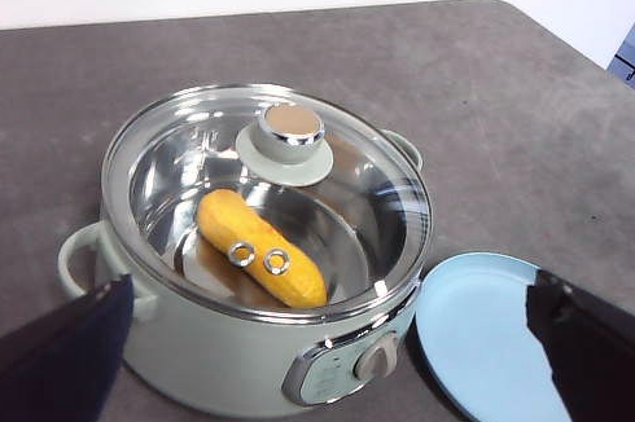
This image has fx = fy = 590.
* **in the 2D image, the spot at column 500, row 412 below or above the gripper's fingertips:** below
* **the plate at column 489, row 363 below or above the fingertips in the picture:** below
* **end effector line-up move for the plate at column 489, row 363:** right: 13.7cm; down: 26.8cm
